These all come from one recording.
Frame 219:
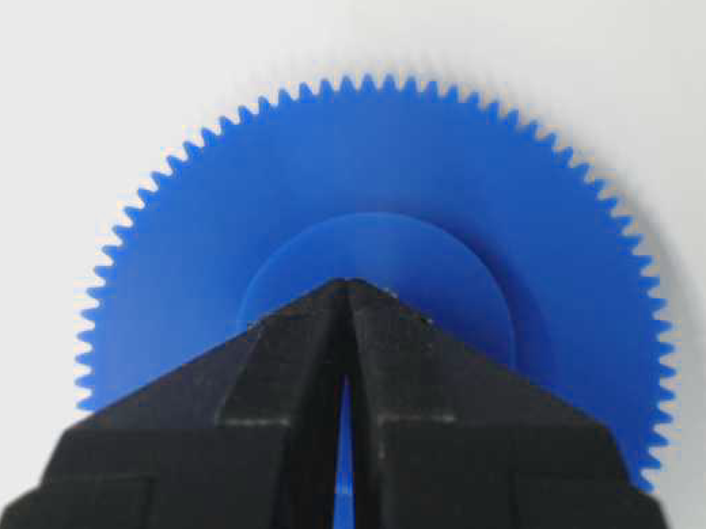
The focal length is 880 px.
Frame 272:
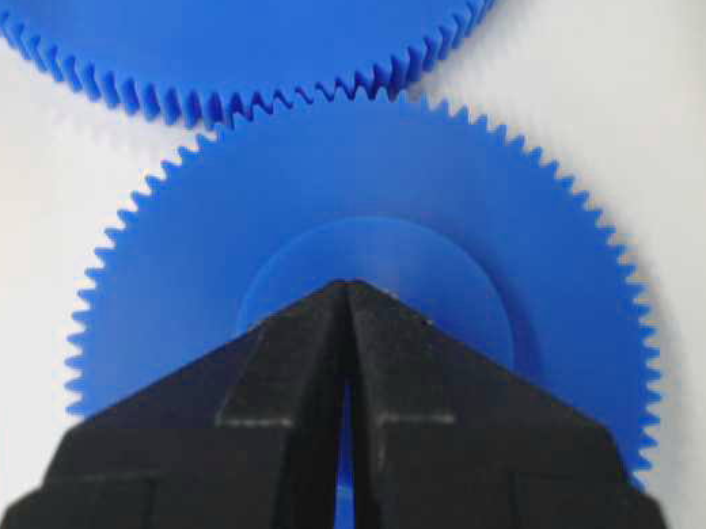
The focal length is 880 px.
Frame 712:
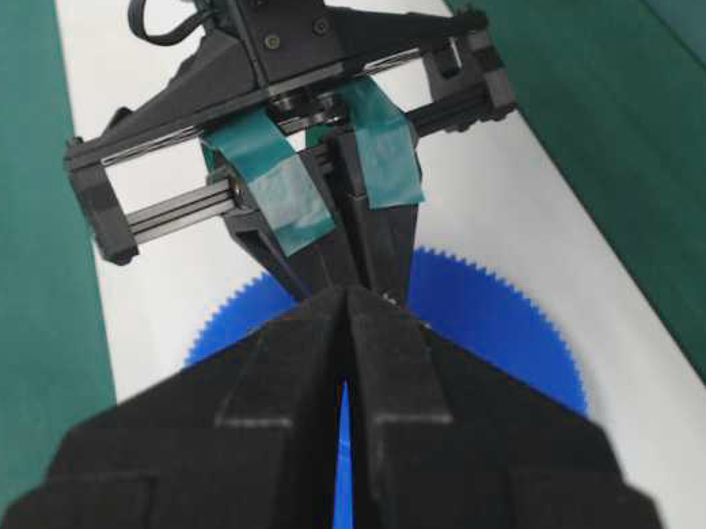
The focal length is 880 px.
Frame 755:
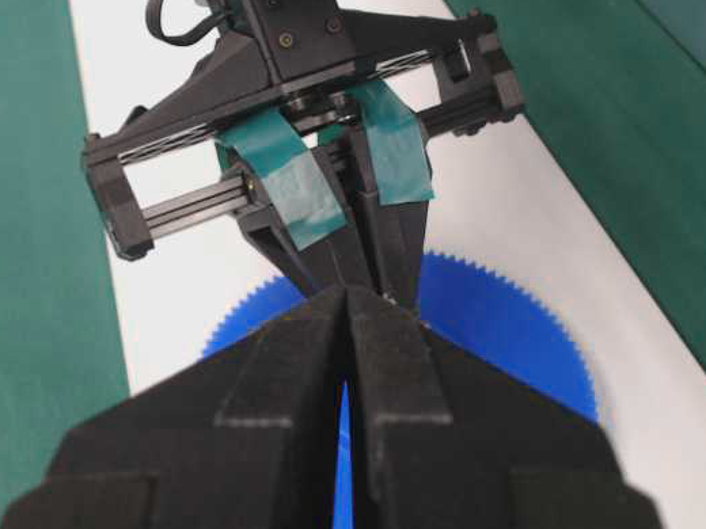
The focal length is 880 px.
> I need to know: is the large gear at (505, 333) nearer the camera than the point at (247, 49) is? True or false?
false
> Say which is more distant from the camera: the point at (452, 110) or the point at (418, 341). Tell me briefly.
The point at (452, 110) is deeper.
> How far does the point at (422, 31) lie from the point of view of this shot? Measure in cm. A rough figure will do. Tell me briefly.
The camera is 28 centimeters from the point at (422, 31).
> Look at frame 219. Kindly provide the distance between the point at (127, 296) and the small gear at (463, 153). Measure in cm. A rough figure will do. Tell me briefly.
About 7 centimeters apart.
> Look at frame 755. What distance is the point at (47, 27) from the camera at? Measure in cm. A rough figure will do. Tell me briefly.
50 centimeters, roughly.
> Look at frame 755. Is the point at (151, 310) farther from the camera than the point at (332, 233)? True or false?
true
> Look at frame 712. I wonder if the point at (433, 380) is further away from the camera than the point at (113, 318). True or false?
false
